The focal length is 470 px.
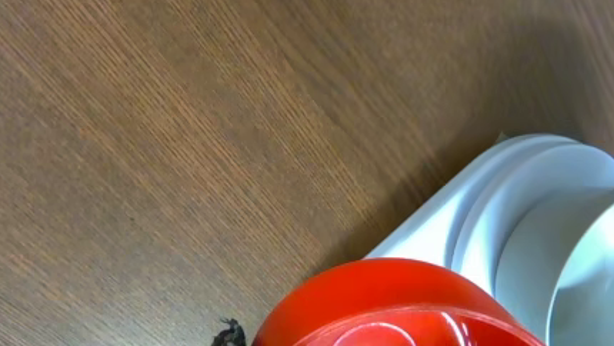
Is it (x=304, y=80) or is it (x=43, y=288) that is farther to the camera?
(x=304, y=80)

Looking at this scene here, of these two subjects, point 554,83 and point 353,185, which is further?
point 554,83

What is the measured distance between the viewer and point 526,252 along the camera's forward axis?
0.839 feet

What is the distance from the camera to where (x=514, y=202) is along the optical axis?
0.27 meters

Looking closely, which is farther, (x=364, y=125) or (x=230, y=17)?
(x=364, y=125)

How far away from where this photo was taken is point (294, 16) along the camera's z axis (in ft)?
0.79

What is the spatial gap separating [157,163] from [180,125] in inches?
0.88

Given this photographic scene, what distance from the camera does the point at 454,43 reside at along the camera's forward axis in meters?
0.29

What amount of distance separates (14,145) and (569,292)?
326 mm

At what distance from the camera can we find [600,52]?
1.104 feet

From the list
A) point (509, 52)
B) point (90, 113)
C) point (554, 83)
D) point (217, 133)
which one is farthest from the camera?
point (554, 83)

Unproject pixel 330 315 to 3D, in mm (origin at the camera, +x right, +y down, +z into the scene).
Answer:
(4, 24, 77)

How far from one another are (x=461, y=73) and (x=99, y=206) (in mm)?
221

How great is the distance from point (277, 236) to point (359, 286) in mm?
177

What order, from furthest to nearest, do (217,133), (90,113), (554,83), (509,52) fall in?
(554,83) → (509,52) → (217,133) → (90,113)

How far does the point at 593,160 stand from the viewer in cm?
29.4

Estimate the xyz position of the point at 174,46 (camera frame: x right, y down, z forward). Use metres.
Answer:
(-0.063, -0.060, 0.219)

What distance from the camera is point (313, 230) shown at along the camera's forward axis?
268 millimetres

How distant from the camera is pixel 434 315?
9.8 centimetres

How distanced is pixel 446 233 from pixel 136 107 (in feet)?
0.60

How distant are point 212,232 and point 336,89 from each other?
10.3 cm

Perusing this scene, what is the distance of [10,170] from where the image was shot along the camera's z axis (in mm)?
198

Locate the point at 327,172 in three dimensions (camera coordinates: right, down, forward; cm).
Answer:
(1.1, 0.0, 26.5)
